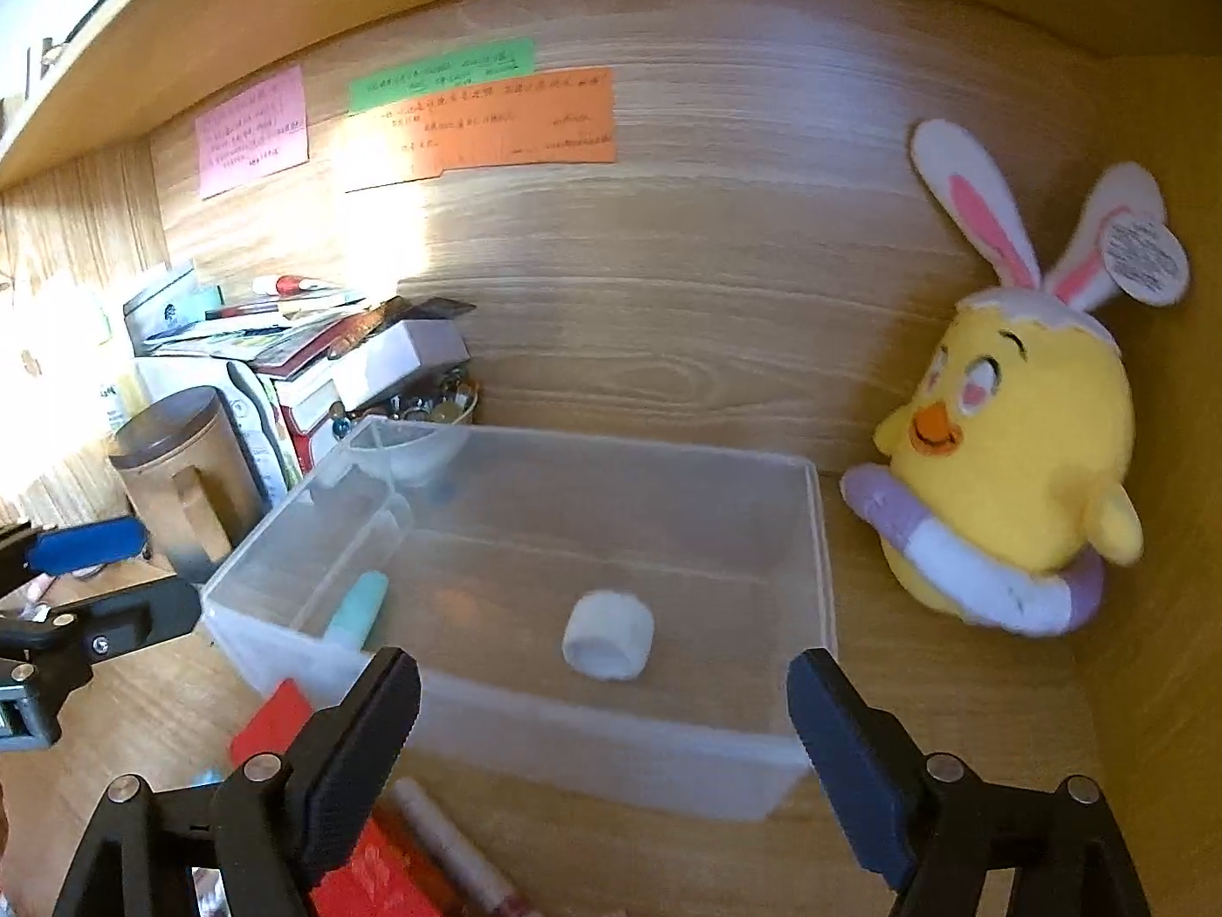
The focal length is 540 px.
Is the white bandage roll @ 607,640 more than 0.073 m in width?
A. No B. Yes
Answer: A. No
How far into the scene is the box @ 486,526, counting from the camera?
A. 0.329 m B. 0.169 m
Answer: A. 0.329 m
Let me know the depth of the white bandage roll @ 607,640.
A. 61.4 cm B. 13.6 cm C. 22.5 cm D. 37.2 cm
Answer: C. 22.5 cm
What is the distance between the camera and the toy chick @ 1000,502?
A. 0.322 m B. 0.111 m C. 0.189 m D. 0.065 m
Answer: C. 0.189 m
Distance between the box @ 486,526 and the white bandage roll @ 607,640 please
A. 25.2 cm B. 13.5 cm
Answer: B. 13.5 cm
